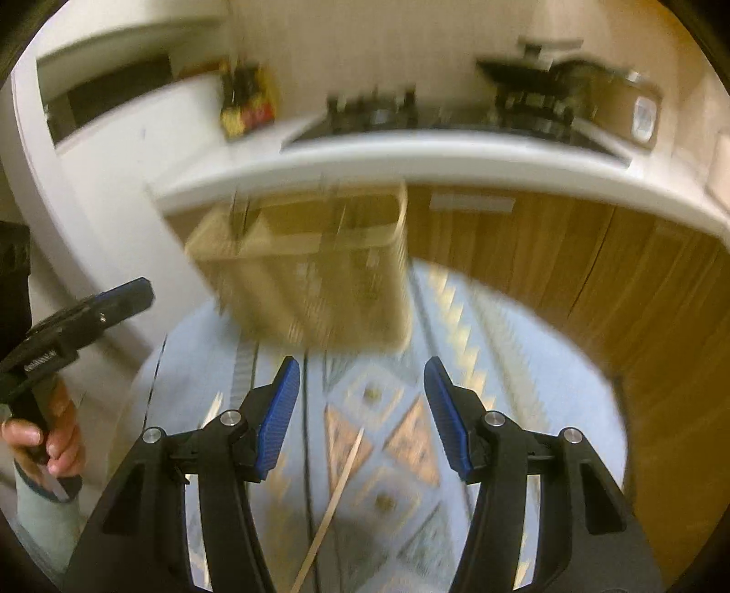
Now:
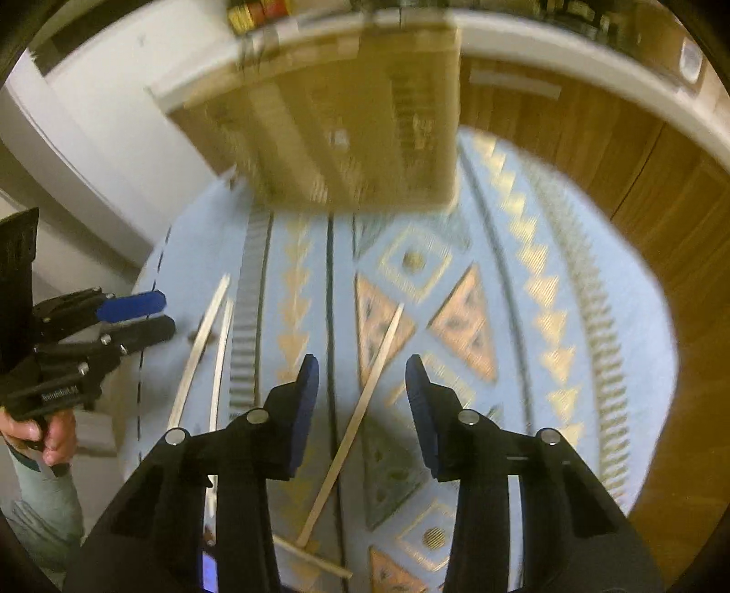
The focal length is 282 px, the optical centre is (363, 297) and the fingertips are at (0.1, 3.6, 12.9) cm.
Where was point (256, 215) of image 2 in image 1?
[243, 343]
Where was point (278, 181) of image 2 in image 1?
[261, 320]
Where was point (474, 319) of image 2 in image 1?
[421, 440]
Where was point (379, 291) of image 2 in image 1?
[345, 419]
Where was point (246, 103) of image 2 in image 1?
[236, 268]
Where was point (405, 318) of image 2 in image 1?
[365, 439]
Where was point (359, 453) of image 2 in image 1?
[331, 541]
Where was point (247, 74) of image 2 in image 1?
[236, 248]
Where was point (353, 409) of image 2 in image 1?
[324, 510]
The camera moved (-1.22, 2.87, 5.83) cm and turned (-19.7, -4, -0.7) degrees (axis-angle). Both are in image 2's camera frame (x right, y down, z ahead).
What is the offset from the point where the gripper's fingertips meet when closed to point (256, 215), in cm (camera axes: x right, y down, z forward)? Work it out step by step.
Match in image 1: (243, 343)
Lens distortion: too large to triangulate
Depth ≈ 27.1 cm
Right of the camera ≈ -11.3 cm
Down from the camera ≈ -8.6 cm
Offset = (right, down, depth) - fingertips = (-11.3, -8.6, 27.1) - (0.1, 3.6, 12.9) = (-11.4, -12.2, 14.2) cm
Between the fingers? no
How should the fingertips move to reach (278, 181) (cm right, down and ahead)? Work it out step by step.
Match in image 1: (261, 320)
Lens distortion: too large to triangulate
Depth ≈ 22.1 cm
Right of the camera ≈ -7.4 cm
Down from the camera ≈ -10.1 cm
Offset = (right, down, depth) - fingertips = (-7.4, -10.1, 22.1) - (0.1, 3.6, 12.9) = (-7.5, -13.7, 9.2) cm
Between the fingers? no
